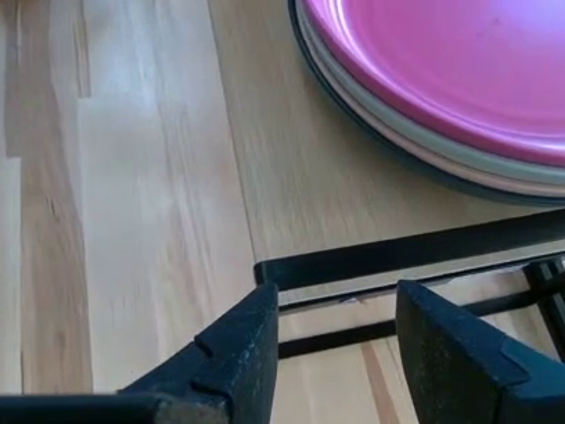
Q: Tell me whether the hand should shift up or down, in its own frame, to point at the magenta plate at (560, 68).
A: up
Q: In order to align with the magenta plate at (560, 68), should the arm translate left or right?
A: right
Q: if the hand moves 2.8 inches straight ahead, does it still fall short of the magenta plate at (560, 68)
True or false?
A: true
